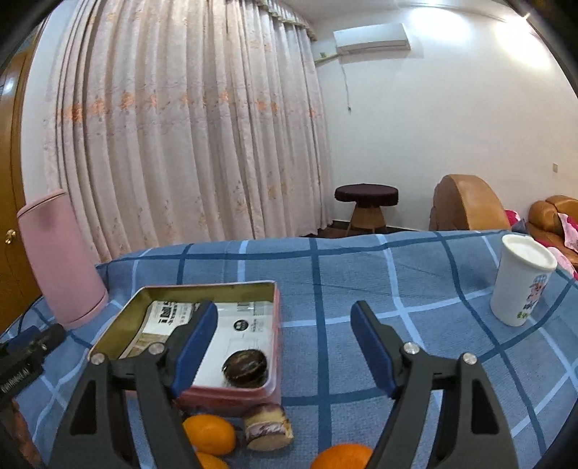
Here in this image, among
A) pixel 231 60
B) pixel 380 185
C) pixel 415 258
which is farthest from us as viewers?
pixel 380 185

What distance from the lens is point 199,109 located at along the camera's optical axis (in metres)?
1.033

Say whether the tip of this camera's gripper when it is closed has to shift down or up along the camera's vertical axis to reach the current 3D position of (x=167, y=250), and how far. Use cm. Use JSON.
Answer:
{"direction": "up", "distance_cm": 2.9}

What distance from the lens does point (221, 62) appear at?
0.974 metres

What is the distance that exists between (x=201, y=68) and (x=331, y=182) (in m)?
1.847

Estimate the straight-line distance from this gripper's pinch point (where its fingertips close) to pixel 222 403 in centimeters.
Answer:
9.5

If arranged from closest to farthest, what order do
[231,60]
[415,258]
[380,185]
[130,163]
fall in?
[415,258] < [130,163] < [231,60] < [380,185]

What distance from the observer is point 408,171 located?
197.1 centimetres

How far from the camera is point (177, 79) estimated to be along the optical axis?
2.803 feet

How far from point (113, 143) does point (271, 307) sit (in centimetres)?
103.9

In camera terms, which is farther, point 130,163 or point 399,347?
point 130,163

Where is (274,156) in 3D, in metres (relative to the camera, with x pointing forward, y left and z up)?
(1.608, 0.063, 0.698)

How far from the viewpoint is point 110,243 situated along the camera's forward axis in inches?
31.30

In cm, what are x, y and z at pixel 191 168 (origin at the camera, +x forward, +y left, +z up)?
(108.2, 49.7, 42.9)

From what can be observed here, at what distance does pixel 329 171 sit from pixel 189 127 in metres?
1.701

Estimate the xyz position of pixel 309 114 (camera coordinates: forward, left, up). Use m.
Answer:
(1.919, -0.268, 1.319)

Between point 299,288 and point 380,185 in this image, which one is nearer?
point 299,288

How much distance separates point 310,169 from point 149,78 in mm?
1660

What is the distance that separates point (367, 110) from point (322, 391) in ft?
8.270

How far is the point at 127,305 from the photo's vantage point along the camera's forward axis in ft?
0.756

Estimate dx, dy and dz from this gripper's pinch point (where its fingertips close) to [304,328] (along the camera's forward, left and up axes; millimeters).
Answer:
(115, -25, -59)

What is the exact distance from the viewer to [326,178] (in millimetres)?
2322

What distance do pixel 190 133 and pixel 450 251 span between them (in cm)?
122.8

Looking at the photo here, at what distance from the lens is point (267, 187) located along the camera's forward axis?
165.9cm

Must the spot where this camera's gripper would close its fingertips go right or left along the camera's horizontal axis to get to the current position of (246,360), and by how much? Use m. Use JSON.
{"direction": "left", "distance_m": 0.033}

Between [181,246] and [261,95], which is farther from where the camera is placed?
[261,95]

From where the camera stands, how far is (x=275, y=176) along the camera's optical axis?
5.504ft
